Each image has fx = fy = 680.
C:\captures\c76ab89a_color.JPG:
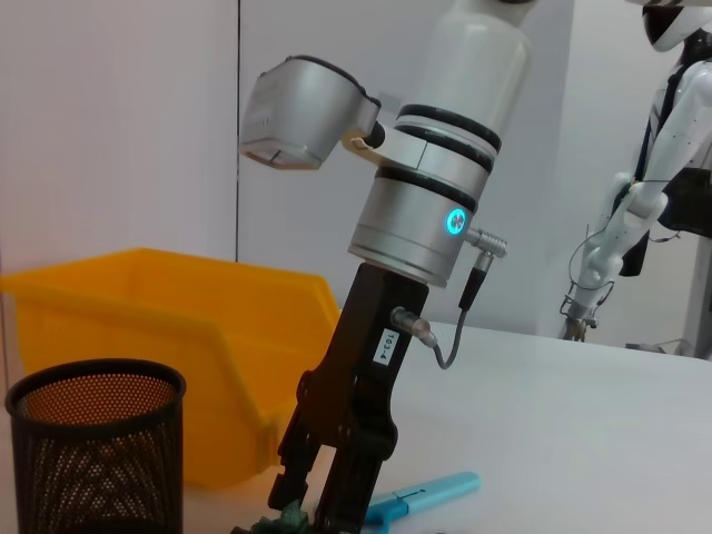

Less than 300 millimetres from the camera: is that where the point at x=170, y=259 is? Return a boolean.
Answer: false
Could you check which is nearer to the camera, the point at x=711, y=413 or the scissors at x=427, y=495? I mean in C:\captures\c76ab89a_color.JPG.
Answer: the scissors at x=427, y=495
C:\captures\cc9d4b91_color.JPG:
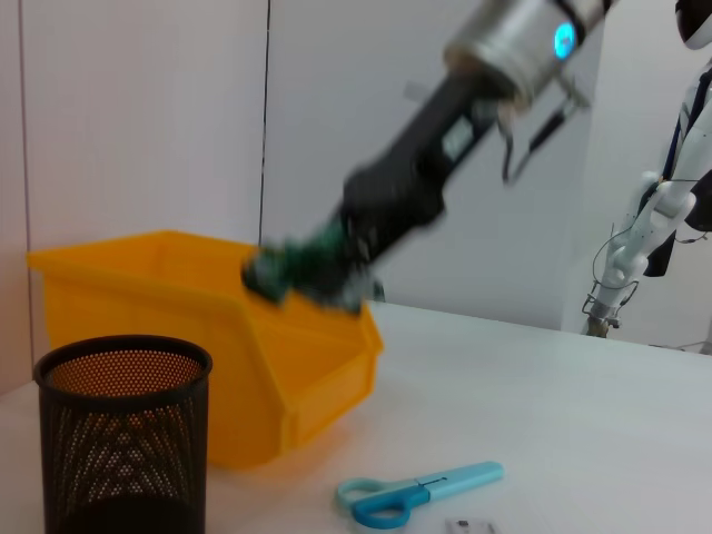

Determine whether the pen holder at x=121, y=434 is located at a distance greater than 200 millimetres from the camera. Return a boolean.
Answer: true
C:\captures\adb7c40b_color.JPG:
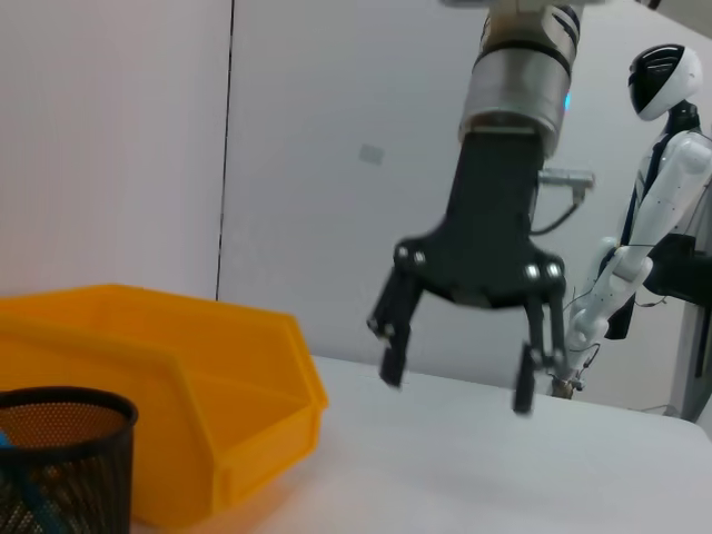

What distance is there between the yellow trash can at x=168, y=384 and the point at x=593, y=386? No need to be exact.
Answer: 2165 millimetres
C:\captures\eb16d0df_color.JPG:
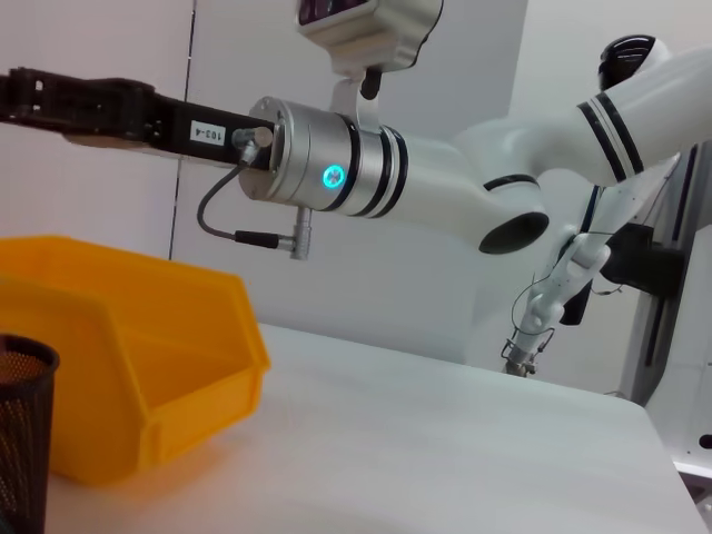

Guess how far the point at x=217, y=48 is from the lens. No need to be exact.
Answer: 843 millimetres
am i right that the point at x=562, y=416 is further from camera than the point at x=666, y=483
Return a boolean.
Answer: true
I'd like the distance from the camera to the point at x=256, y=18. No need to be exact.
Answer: 830 millimetres
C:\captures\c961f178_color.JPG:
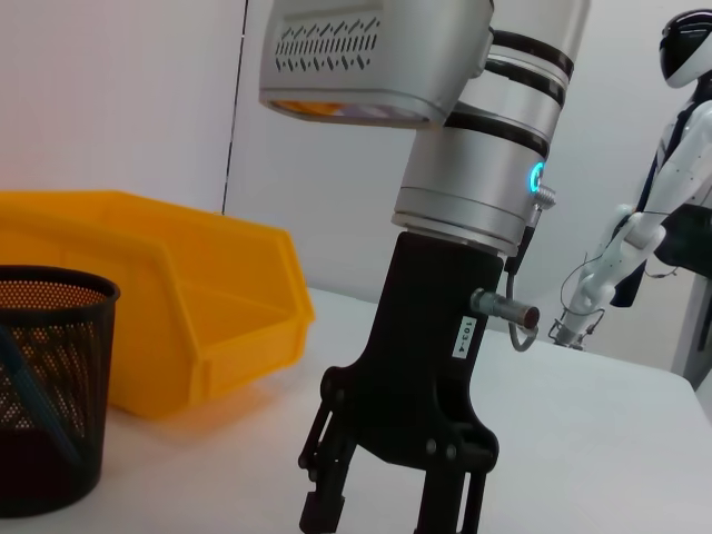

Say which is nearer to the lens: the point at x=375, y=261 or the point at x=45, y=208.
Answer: the point at x=45, y=208
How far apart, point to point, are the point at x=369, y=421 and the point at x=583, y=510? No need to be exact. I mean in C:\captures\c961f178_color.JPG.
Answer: 214 millimetres
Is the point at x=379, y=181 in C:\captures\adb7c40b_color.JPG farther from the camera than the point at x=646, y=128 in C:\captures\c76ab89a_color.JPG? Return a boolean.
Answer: false
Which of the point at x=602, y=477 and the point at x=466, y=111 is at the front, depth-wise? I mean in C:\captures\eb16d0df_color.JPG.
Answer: the point at x=602, y=477
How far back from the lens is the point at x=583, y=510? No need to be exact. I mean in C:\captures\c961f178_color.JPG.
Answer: 416 millimetres
